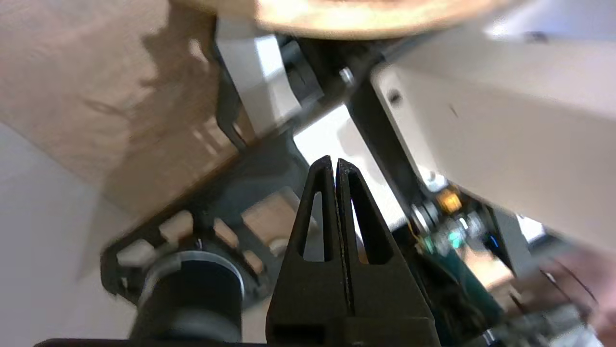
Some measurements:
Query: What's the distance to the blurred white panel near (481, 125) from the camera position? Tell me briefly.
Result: The blurred white panel near (481, 125) is at a depth of 7.5 in.
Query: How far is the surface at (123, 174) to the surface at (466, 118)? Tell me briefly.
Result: The distance separating the surface at (123, 174) and the surface at (466, 118) is roughly 34.7 in.
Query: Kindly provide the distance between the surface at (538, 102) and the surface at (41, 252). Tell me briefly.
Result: Measured in 3D, the distance from the surface at (538, 102) to the surface at (41, 252) is 31.9 in.
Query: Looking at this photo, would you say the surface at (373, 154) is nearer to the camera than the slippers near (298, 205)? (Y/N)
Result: I can't spot any slippers.
